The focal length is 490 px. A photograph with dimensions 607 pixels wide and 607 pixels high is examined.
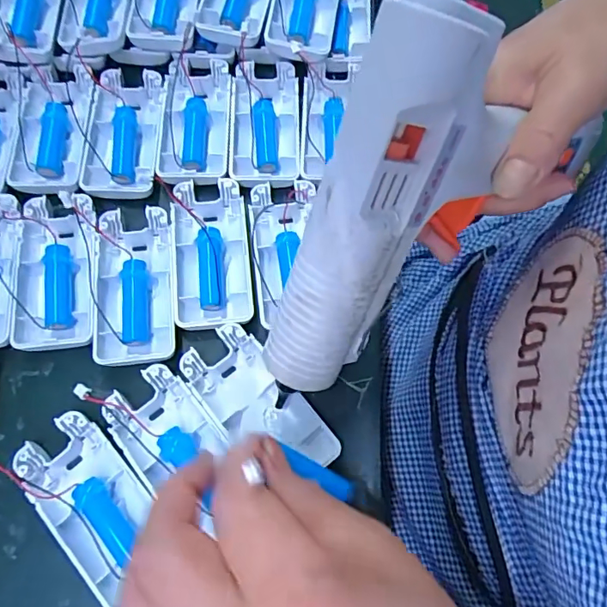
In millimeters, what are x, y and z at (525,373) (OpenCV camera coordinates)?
(115, 36, 253)

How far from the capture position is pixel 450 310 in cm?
35.2

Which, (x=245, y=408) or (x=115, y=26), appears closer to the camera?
(x=245, y=408)

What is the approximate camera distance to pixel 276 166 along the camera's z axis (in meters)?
0.313

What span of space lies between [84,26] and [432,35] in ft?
0.857

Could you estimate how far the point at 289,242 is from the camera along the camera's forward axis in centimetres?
29.0

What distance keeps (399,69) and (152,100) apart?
0.218 meters

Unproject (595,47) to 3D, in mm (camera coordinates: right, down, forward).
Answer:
(125, -110, 209)

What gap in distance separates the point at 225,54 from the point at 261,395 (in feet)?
0.762

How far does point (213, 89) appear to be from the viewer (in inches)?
13.15

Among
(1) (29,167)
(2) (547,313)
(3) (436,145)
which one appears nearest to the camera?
(3) (436,145)

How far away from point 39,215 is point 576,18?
29.8cm

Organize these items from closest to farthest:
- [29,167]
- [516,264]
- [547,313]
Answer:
[547,313], [29,167], [516,264]

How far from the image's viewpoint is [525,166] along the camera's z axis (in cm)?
20.7

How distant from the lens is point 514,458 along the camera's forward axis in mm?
249

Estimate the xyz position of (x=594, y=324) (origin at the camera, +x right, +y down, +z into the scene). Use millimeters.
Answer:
(119, 8, 200)

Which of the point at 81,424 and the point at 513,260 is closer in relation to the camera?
the point at 81,424

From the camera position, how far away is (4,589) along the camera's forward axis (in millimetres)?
239

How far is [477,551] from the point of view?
12.01 inches

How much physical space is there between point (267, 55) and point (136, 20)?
0.089 m

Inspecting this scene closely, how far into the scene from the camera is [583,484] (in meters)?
0.191

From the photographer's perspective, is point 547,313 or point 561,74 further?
point 547,313

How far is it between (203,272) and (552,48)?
0.671 feet
